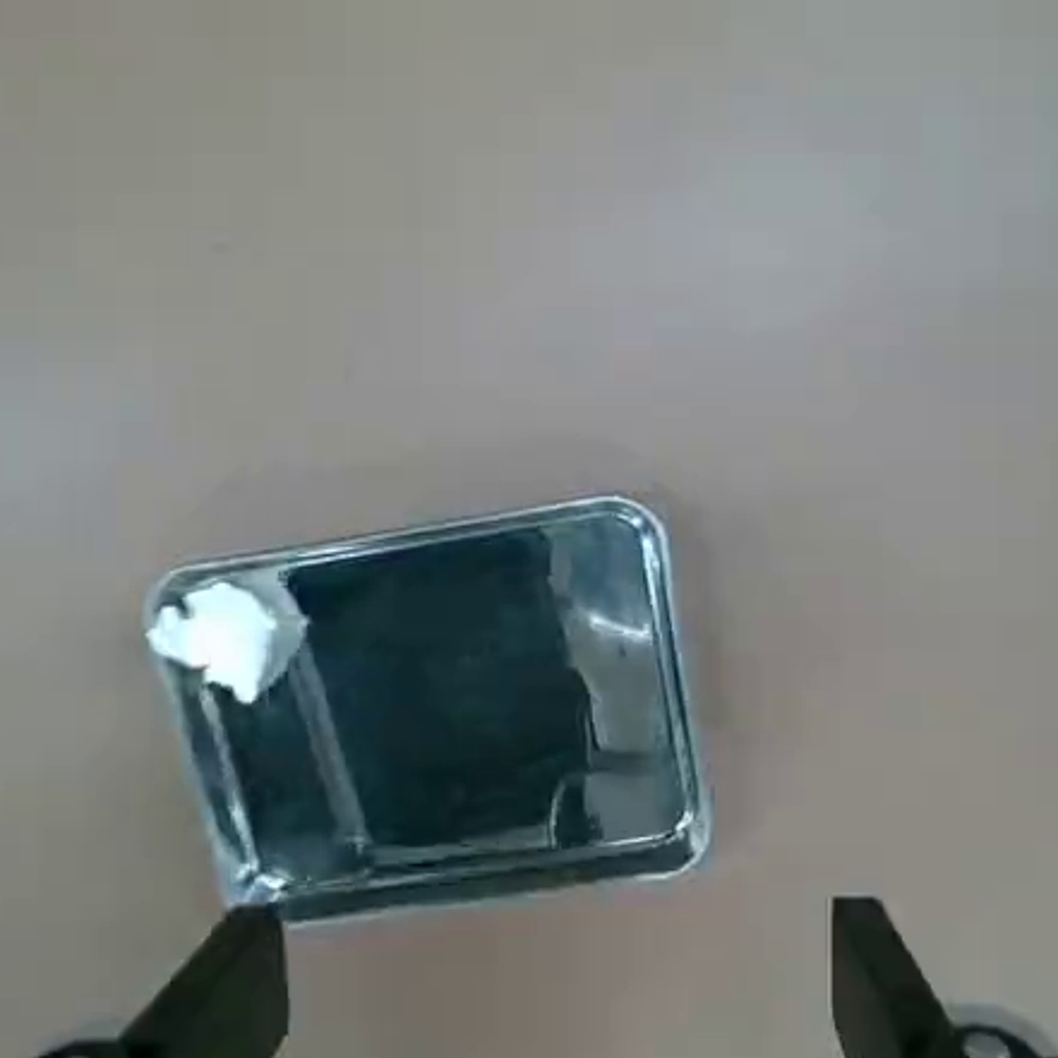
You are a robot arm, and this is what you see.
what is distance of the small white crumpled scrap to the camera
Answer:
That's 476 mm.
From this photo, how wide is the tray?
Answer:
Just about 264 mm.
